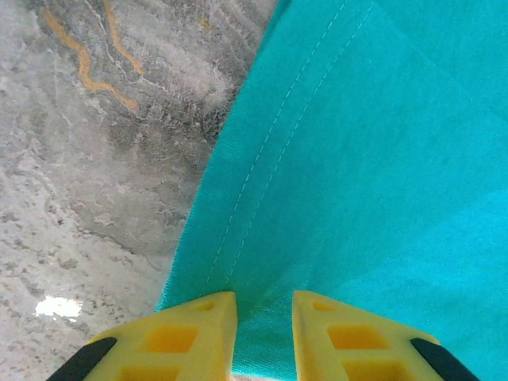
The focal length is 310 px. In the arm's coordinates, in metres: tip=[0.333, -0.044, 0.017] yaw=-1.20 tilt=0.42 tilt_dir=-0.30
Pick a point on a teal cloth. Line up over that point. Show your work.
Teal cloth: at (353, 188)
Going straight down, the gripper lands at: (262, 308)
Offset right in the image ≈ 0.029 m
Offset up in the image ≈ 0.035 m
Image right, in the arm's axes = (cos(yaw), sin(yaw)) = (cos(-1.20), sin(-1.20)) = (0.362, -0.932)
Image up, in the arm's axes = (-sin(yaw), cos(yaw)) = (0.932, 0.362)
Move = offset right × image right + offset up × image up = 0.029 × (0.362, -0.932) + 0.035 × (0.932, 0.362) = (0.043, -0.014) m
Goal = tip + move = (0.333, -0.044) + (0.043, -0.014) = (0.376, -0.058) m
Distance to move = √(0.043² + (-0.014)²) = 0.045 m
Lined up before moving (within 0.02 m)? 0.045 ≥ 0.02, so no
